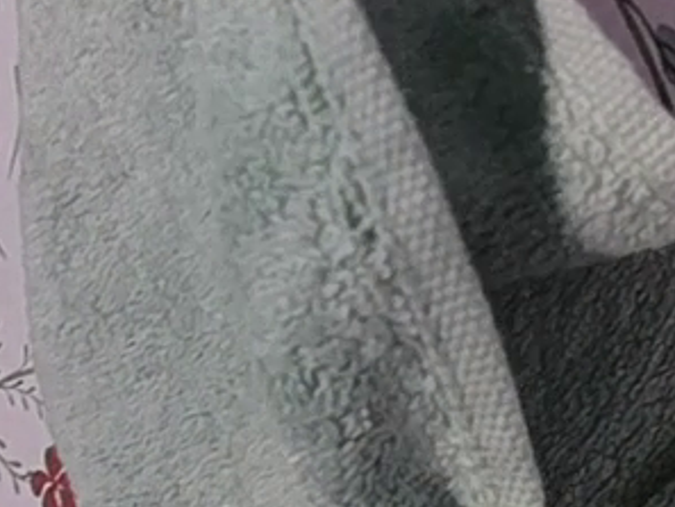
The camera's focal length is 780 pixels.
which of pixel x=542, y=69 and pixel x=82, y=455 does the camera see from farther away
My answer is pixel x=82, y=455.
Does the camera see pixel x=476, y=203 from a shorter distance than pixel x=139, y=214?
yep
Distance of pixel x=273, y=487 from camera < 23cm?
yep
Would you say pixel x=428, y=251 is behind pixel x=101, y=280, depth-wise, from the camera's view?
nope
